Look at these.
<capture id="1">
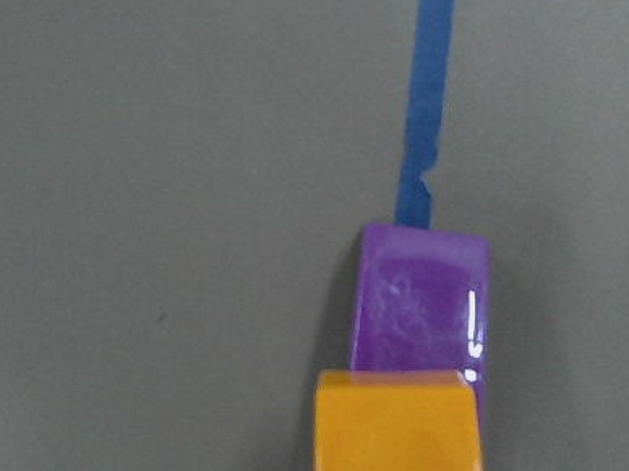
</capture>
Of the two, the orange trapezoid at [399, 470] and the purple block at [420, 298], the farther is the purple block.
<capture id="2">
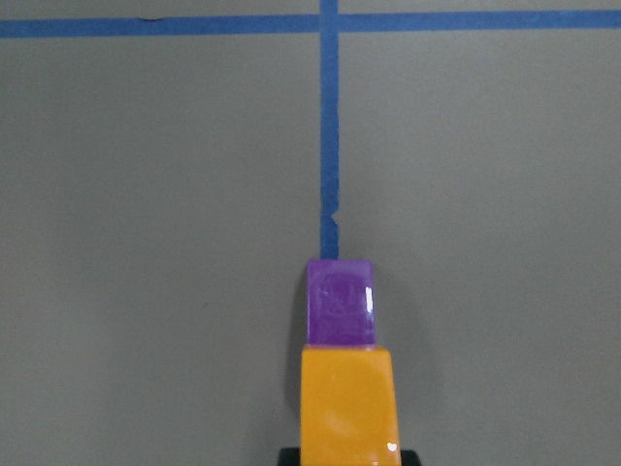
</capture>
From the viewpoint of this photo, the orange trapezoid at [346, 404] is 5.9 in away.
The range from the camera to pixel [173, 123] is 9.4 in.
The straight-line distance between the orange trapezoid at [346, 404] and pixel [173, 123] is 6.6 in.
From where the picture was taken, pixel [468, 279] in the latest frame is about 9.1 in away.
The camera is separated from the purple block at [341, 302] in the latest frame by 8.0 in.
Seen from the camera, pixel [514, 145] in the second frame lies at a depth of 9.2 in.
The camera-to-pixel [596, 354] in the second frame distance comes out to 9.0 in.
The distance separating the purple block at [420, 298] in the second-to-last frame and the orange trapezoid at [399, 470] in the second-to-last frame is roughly 1.7 in.
